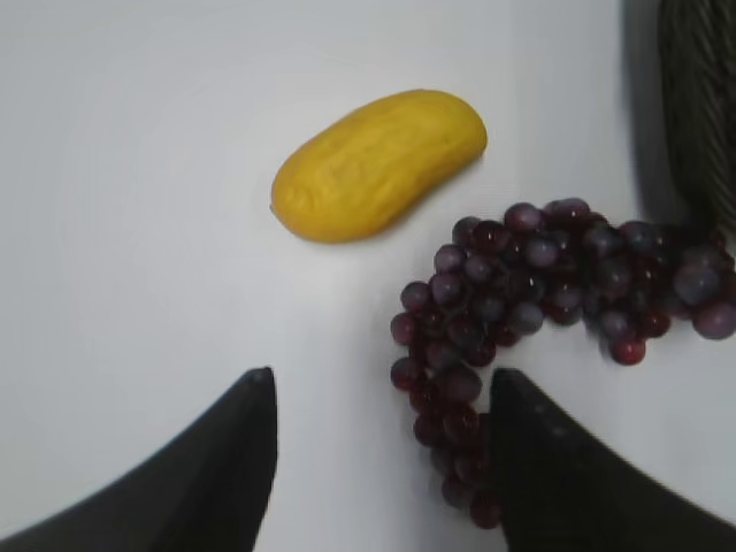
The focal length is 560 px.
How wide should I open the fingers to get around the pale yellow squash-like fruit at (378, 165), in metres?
It measures about 0.061 m.
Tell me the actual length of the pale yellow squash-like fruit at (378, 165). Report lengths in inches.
Around 4.5 in, longest side.
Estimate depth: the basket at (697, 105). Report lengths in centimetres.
Roughly 26.8 cm from the viewpoint.
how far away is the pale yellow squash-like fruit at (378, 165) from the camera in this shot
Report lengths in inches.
Maybe 11.4 in.
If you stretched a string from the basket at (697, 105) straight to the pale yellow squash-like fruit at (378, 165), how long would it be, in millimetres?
Estimated: 152 mm.
